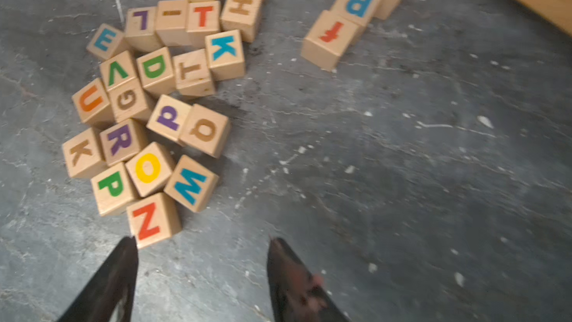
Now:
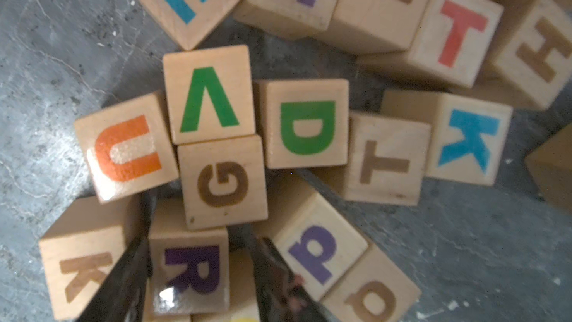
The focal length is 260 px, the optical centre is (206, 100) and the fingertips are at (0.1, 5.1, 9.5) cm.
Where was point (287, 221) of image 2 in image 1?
[154, 108]
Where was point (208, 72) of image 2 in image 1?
[115, 63]
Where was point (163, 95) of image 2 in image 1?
[101, 76]
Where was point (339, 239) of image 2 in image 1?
[177, 108]
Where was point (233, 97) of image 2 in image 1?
[125, 67]
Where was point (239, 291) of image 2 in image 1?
[143, 143]
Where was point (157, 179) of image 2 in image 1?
[102, 106]
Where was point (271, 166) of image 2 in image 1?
[144, 87]
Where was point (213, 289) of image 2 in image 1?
[130, 144]
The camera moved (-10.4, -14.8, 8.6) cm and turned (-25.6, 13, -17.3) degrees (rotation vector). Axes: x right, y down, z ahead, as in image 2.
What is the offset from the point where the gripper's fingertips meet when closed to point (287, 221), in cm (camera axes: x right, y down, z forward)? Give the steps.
Same point in image 1: (154, 108)
Lens distortion: small
Without the rotation = (154, 108) rotated by (25.6, -13, 17.3) degrees = (98, -48)
Disparity in y = -48 - 221 = -269 px
Pixels from centre = -48 - 100 = -148 px
Depth = (focal length * move down - pixels from centre * move ahead) / disparity = (260 * (-14.8) - (-148) * 8.6) / (-269) = (-3848 - (-1272.8)) / (-269) = -2575.2 / (-269) = 9.6 cm
Right of the camera ~ 3.0 cm
Down from the camera ~ 4.2 cm
Offset = (right, down, depth) - fingertips = (3.0, 4.2, 9.6) - (0.1, 5.1, 9.5) = (2.9, -0.9, 0.1) cm
Between the fingers? maybe
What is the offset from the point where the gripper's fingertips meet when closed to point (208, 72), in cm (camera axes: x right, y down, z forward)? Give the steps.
Same point in image 1: (115, 63)
Lens distortion: small
Without the rotation = (115, 63) rotated by (25.6, -13, 17.3) degrees = (53, -137)
Disparity in y = -137 - 72 = -209 px
Pixels from centre = -137 - 100 = -237 px
Depth = (focal length * move down - pixels from centre * move ahead) / disparity = (260 * (-14.8) - (-237) * 8.6) / (-209) = (-3848 - (-2038.2)) / (-209) = -1809.8 / (-209) = 8.7 cm
Right of the camera = (x - centre x) * depth / focal length = (208 - 206) * 8.7 / 260 = 0.1 cm
Down from the camera = (y - centre y) * depth / focal length = (72 - 100) * 8.7 / 260 = -0.9 cm
Offset = (right, down, depth) - fingertips = (0.1, -0.9, 8.7) - (0.1, 5.1, 9.5) = (0.0, -6.0, -0.8) cm
Between the fingers? no
